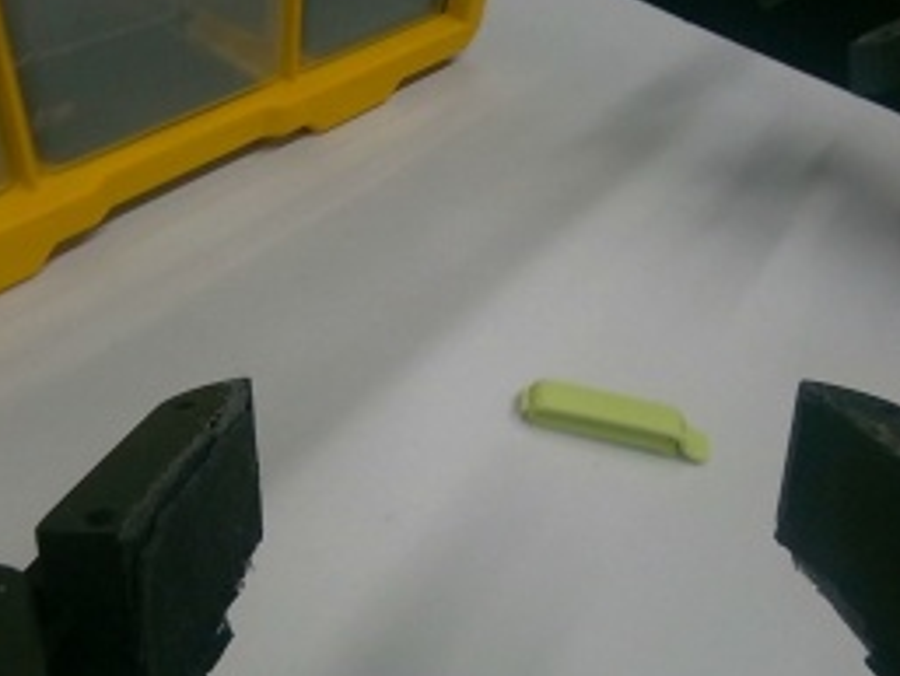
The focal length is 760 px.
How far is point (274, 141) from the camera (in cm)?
33.7
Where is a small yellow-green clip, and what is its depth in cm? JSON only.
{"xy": [611, 418], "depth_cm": 25.6}
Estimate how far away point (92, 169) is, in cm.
26.4
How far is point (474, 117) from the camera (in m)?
0.385
